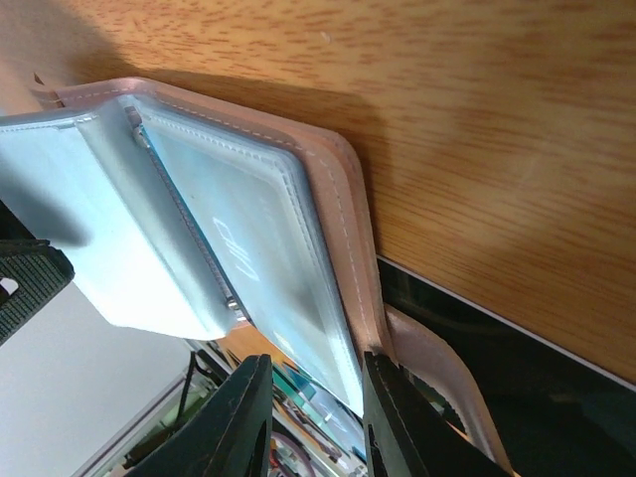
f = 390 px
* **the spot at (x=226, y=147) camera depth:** 7.0 cm
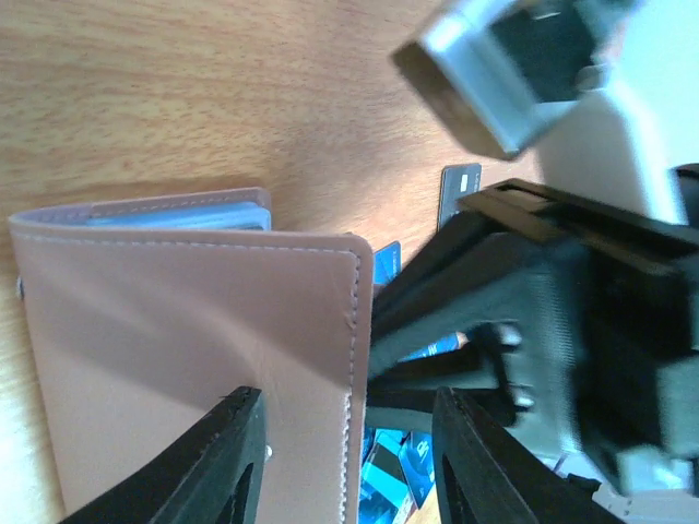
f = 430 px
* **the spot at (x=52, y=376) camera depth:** 10.5 cm
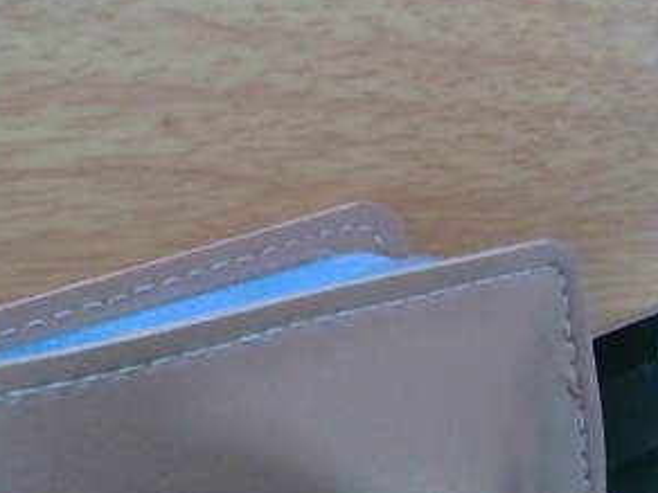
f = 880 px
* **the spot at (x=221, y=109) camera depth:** 10.3 cm
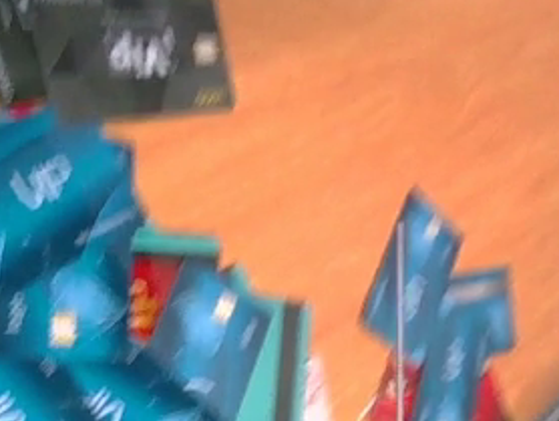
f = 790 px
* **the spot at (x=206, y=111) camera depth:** 35.1 cm
